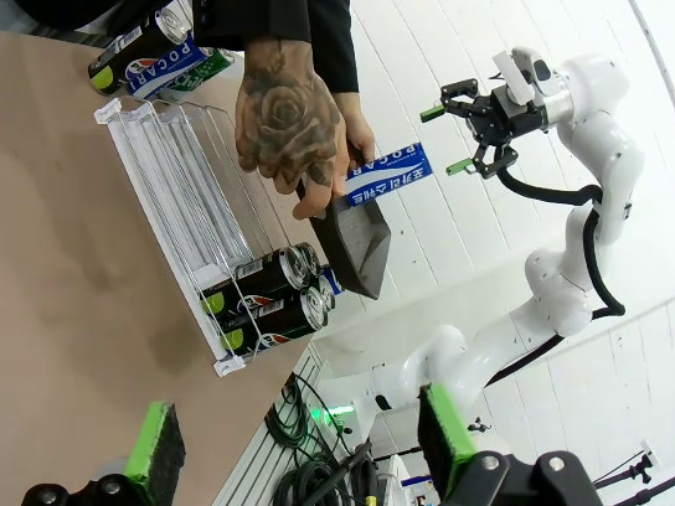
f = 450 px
> So how far away from us is the spot at (599, 98) in this picture, in m? Leave out the unit.
0.58
> Find the real distance, not the image one, between the spot at (387, 119) and the spot at (664, 447). (in m) Leave out the unit.
2.85
> camera to the spot at (664, 447) distance pls
(in m) Leave out the unit.
2.33
> What's nearer the camera in this picture, the spot at (112, 292) or the spot at (387, 119)?
spot at (112, 292)
> What's the camera depth reading for the spot at (571, 39), in m? Leave out the unit.
1.72
